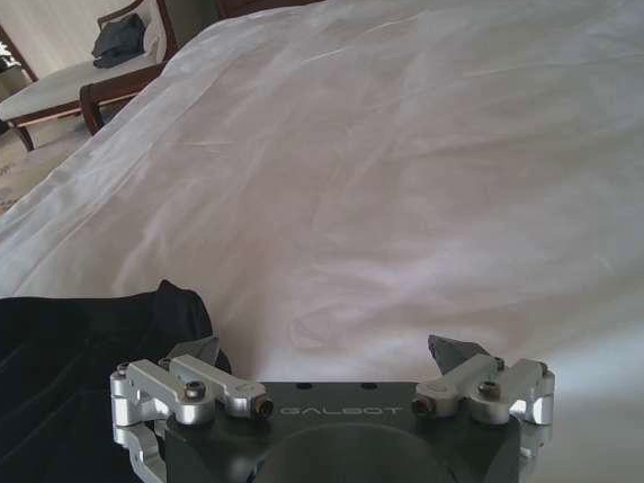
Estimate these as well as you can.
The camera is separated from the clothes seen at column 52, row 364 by 0.299 m.
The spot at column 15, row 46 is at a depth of 3.649 m.
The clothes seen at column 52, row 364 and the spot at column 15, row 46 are 4.505 m apart.
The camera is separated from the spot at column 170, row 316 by 0.298 m.
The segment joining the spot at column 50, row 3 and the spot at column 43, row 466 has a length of 4.227 m.
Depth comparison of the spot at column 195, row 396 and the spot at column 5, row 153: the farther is the spot at column 5, row 153.
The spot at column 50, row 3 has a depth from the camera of 3.360 m.
